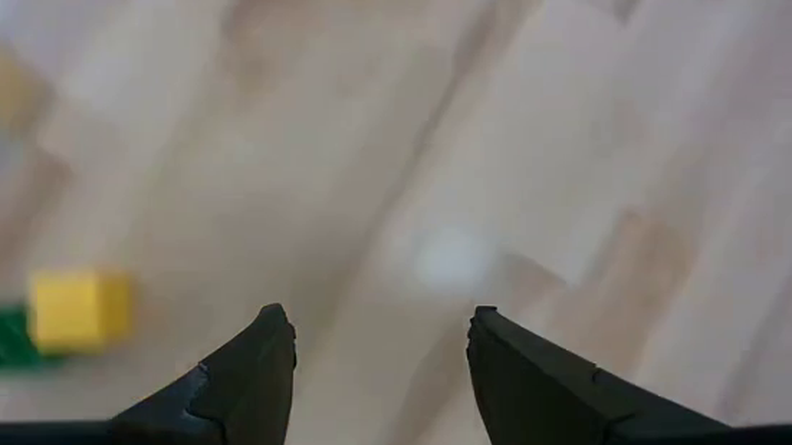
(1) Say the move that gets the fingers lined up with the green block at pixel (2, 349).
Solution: 0.159 m to the left and 0.057 m down to line up with the green block at pixel (2, 349).
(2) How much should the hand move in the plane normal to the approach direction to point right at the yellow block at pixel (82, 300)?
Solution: In the gripper's own frame, pointing the fingers straight at the yellow block at pixel (82, 300) calls for a shift of 0.120 m to the left and 0.034 m down.
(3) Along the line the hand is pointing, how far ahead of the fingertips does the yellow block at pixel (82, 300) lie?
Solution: 0.080 m along the approach axis.
